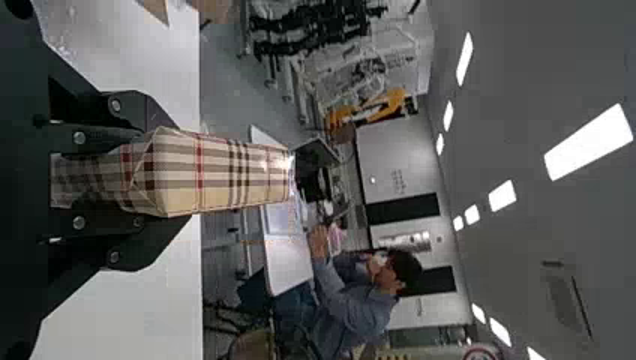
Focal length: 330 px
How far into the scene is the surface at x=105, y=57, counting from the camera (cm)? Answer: Around 43.3 cm.
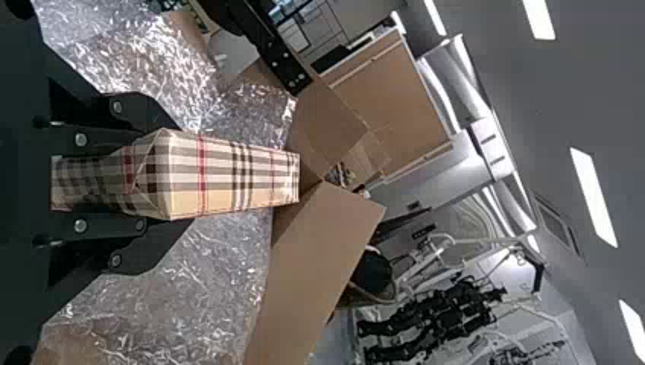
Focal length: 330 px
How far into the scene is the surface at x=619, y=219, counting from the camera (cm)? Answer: Around 316.2 cm.
